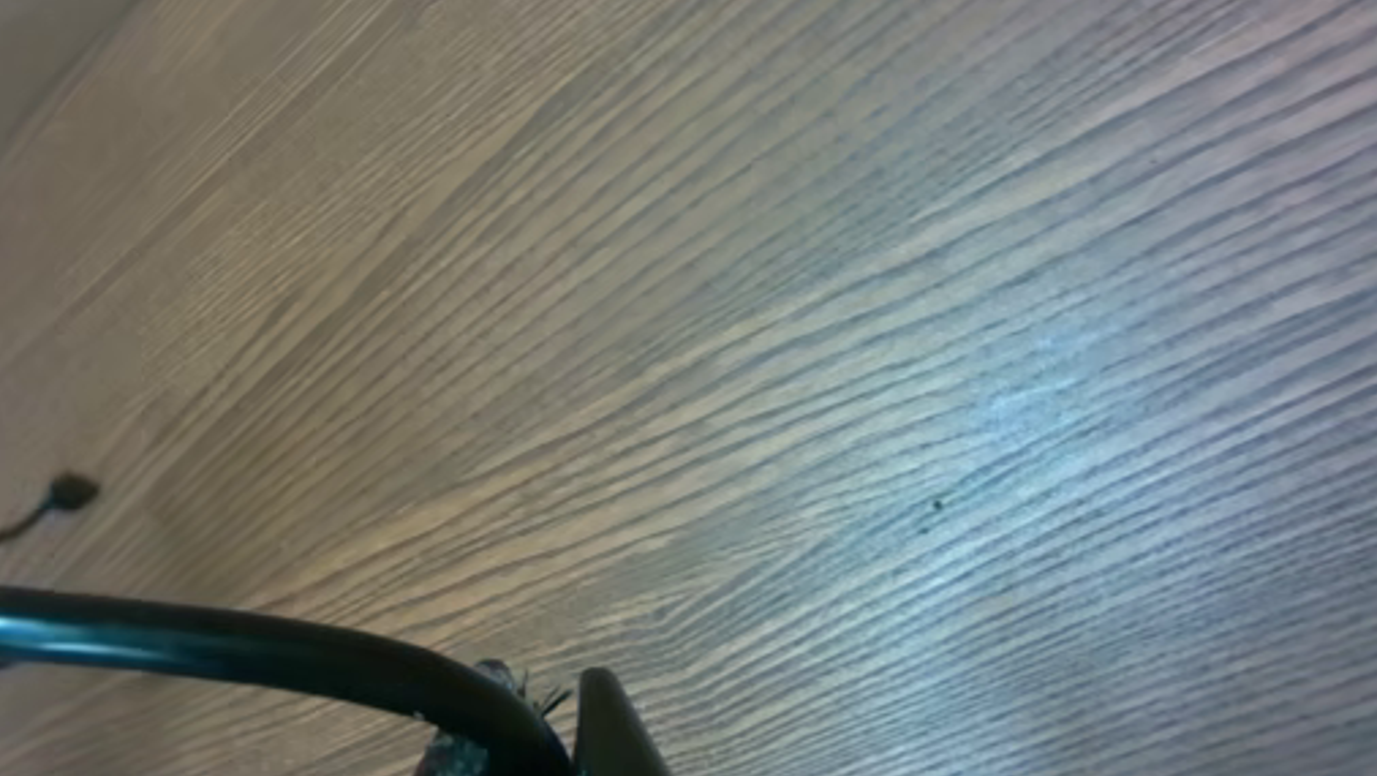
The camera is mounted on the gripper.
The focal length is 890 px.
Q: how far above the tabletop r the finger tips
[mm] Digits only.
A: 176
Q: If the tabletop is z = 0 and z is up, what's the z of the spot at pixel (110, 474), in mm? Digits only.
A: 0
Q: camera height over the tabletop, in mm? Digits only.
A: 261
